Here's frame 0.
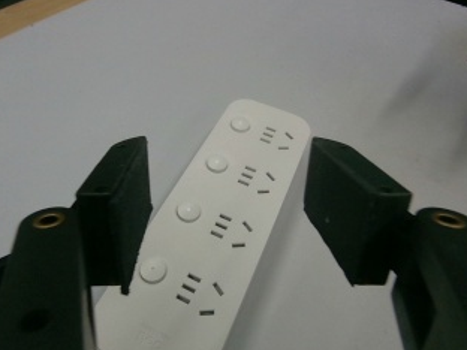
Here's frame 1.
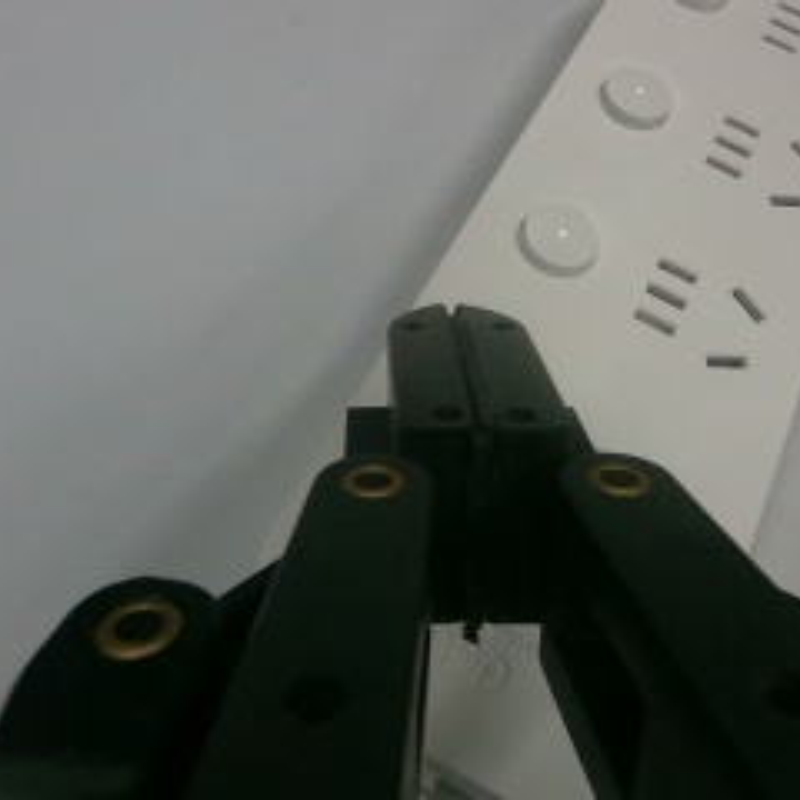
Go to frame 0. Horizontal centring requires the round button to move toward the right.
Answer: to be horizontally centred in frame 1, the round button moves left.
